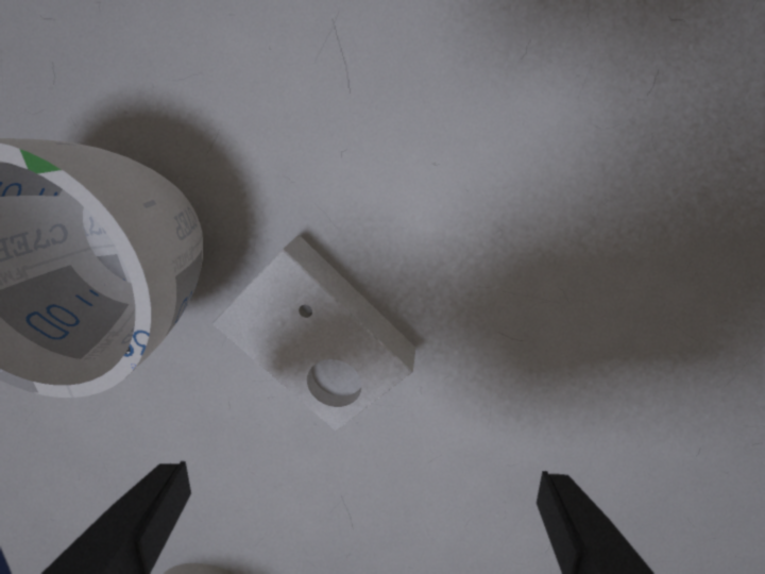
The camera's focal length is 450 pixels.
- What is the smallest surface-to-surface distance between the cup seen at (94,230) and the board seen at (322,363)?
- 1 centimetre
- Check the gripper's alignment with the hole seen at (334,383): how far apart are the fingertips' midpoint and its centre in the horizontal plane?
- 2 centimetres
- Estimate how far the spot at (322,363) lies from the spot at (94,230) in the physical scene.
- 10 centimetres
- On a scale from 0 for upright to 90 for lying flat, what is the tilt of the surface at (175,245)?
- 8°
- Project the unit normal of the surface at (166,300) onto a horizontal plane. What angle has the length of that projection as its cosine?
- 3°
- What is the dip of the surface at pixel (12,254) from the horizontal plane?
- 78°
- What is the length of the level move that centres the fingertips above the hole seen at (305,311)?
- 4 centimetres
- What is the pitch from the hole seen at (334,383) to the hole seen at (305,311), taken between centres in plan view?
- 3 centimetres
